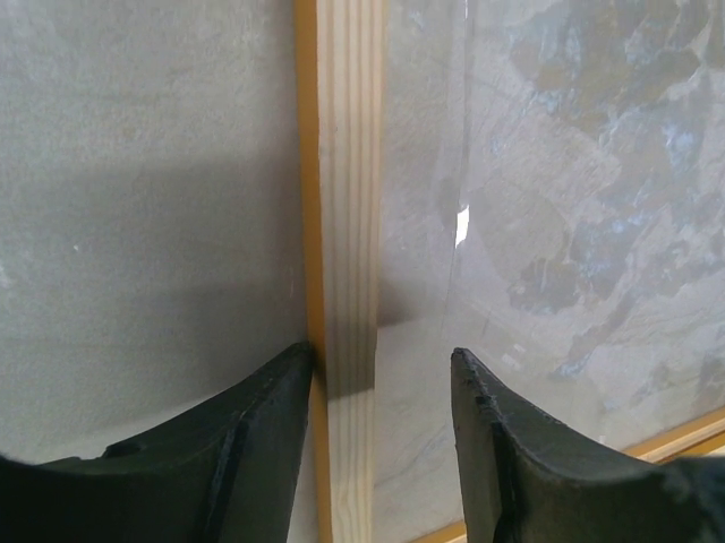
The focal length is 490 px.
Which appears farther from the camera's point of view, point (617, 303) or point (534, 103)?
point (617, 303)

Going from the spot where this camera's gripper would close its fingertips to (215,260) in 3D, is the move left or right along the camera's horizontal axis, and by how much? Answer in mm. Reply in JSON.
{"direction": "left", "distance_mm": 44}

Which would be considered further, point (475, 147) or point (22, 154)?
point (475, 147)

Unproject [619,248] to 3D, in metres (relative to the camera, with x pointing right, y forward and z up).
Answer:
(0.104, 0.187, 0.009)

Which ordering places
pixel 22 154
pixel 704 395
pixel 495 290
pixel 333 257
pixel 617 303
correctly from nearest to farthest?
pixel 22 154
pixel 333 257
pixel 495 290
pixel 617 303
pixel 704 395

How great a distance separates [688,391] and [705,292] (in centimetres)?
7.2

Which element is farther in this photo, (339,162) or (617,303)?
(617,303)

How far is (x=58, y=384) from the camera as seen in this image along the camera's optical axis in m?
0.129

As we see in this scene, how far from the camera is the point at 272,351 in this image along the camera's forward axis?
14.8cm

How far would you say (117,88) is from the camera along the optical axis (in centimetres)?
10.7

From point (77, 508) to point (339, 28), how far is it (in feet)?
0.333

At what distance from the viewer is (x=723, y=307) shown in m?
0.239

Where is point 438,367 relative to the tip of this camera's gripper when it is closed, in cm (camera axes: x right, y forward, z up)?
(2.2, 2.8, -0.9)

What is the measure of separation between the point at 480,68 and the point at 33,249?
0.119 m

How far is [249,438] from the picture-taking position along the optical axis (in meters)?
0.087

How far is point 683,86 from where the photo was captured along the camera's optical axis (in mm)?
164

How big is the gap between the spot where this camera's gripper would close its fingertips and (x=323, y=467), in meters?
0.049

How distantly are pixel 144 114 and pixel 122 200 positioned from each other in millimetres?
20

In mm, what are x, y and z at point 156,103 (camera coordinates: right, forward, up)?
(-44, 110, 37)

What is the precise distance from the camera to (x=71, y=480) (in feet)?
0.143

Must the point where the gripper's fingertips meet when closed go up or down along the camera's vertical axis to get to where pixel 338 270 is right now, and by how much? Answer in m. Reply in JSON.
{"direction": "up", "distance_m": 0.026}

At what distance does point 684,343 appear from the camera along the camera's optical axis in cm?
23.8

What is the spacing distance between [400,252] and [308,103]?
0.175ft

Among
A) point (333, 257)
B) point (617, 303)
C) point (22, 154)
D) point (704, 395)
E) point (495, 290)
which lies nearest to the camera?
point (22, 154)

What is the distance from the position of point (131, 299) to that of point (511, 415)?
0.095 m

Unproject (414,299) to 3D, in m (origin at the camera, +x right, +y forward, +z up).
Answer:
(0.017, 0.159, -0.009)

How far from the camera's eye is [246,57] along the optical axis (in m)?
0.112
